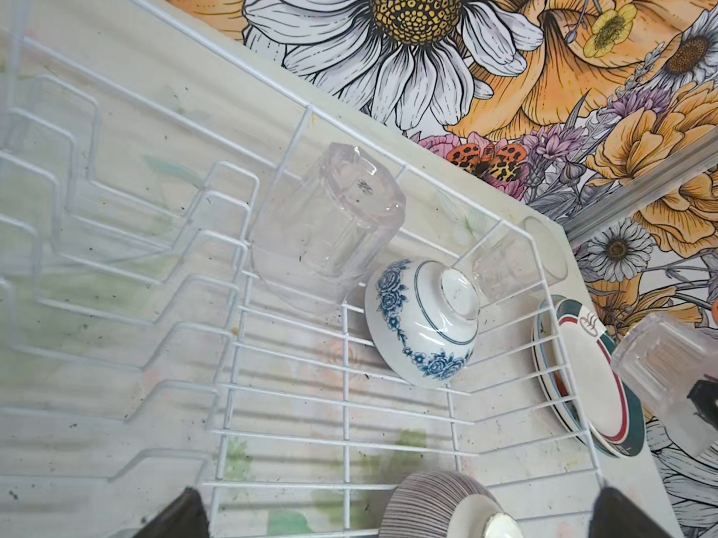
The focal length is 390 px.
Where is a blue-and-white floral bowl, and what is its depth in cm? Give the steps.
Position in the image: (422, 299)
Endpoints: (368, 322), (477, 324)
Size in pixels = √((477 - 368)² + (324 - 322)²) = 109 px
Real size ≈ 9.0 cm
Depth = focal length · real size / size in pixels = 390 · 9.0 / 109 = 32.2 cm
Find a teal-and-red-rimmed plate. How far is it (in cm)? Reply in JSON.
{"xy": [609, 401], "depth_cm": 53.8}
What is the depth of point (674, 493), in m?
0.66
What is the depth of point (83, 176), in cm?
26.0
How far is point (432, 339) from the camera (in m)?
0.31
